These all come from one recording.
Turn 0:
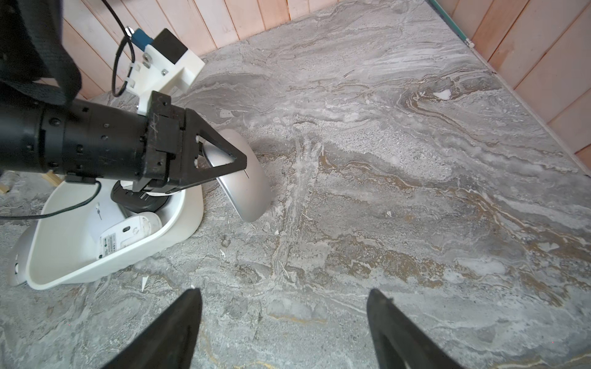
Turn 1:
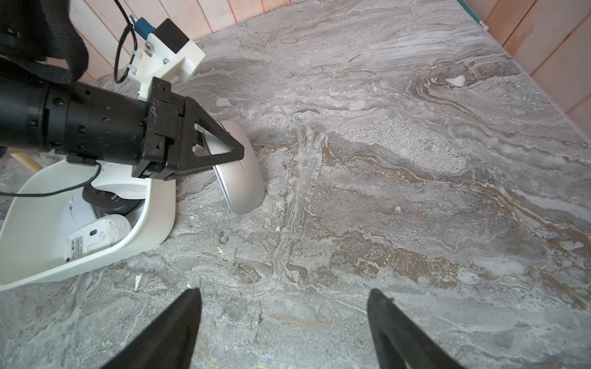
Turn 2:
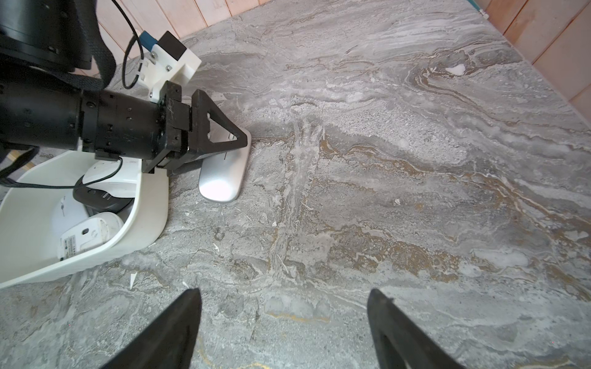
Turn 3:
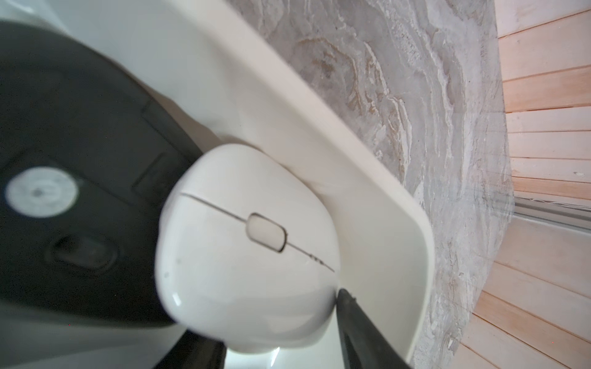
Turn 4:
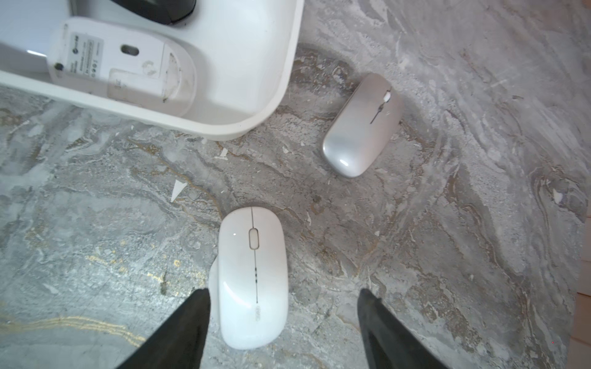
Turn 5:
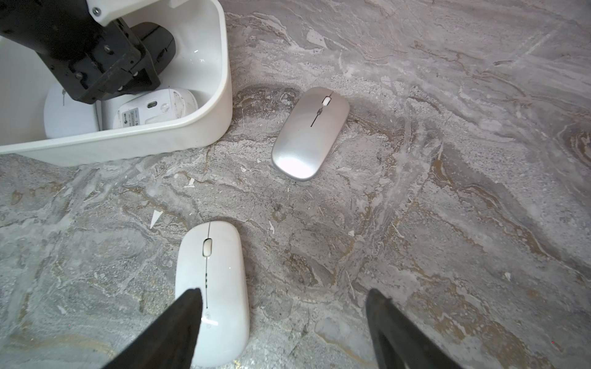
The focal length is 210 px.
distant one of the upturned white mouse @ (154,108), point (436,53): point (436,53)
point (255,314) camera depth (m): 0.193
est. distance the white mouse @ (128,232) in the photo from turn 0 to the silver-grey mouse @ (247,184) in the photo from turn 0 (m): 0.204
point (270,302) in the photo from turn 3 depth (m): 0.069
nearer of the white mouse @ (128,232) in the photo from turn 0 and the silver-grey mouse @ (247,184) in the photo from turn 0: silver-grey mouse
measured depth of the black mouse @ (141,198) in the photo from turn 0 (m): 0.330
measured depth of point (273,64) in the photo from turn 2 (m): 0.373
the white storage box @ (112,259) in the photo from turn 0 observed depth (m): 0.260
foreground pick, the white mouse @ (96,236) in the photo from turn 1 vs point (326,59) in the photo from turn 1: white mouse @ (96,236) in the photo from turn 1
